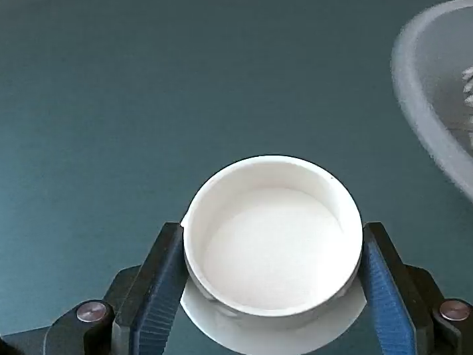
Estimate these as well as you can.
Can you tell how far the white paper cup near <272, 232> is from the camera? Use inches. I'd say 4.8 inches.
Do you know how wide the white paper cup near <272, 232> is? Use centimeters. My estimate is 5.2 centimeters.
